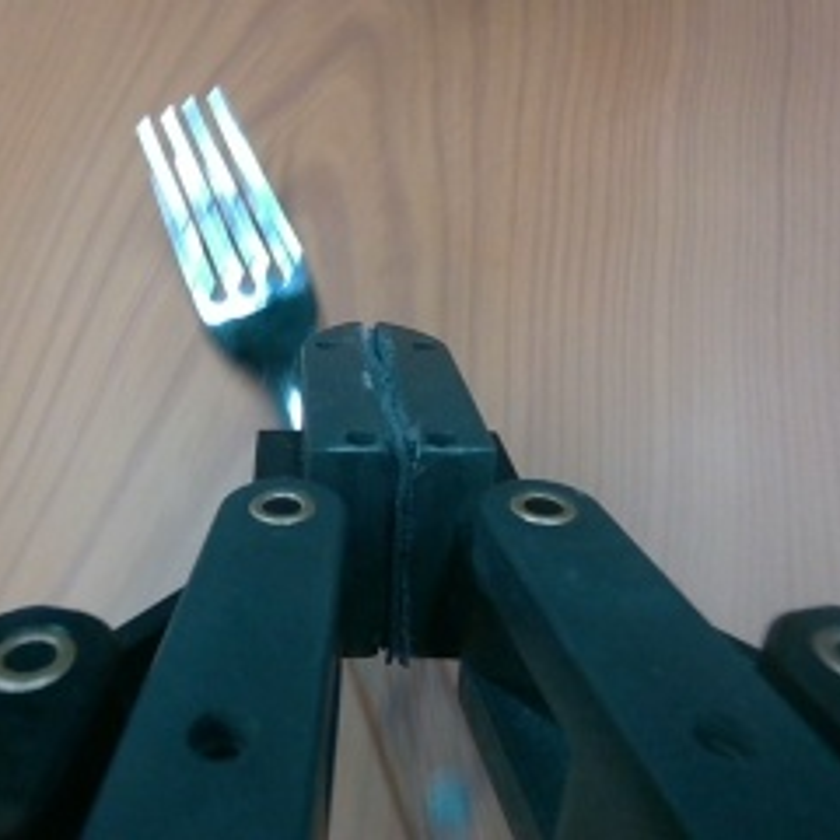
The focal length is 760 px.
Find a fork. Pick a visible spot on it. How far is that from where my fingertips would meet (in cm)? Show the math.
Where the fingertips would meet: at (352, 387), depth ≈ 10.8 cm
Fork: at (239, 253), depth ≈ 16.5 cm
Ahead = object depth - fingertip depth = 16.5 - 10.8 = 5.7 cm
Right of the fingertips ≈ -2.2 cm
Down from the fingertips ≈ -3.2 cm
Total distance = √(ahead² + right² + down²) = √(5.7² + (-2.2)² + (-3.2)²) = 6.9 cm
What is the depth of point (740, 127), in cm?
15.5
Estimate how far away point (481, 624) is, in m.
0.077
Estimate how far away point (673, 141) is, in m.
0.157
